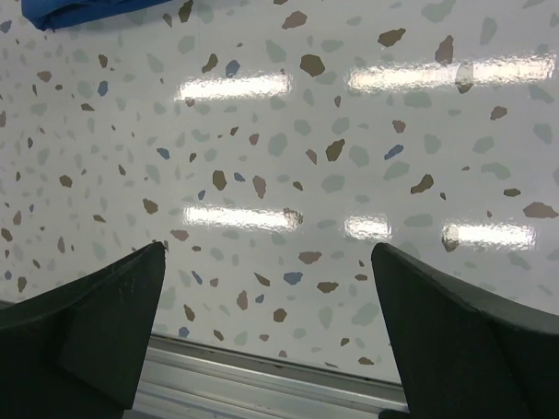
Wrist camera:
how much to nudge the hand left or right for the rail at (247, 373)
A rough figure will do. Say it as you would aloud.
one inch to the left
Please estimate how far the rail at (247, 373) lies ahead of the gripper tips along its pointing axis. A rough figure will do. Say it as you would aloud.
one inch
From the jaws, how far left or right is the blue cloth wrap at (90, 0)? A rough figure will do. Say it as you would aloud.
six inches to the left
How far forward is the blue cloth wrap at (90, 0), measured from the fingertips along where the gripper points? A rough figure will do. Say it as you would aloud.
ten inches
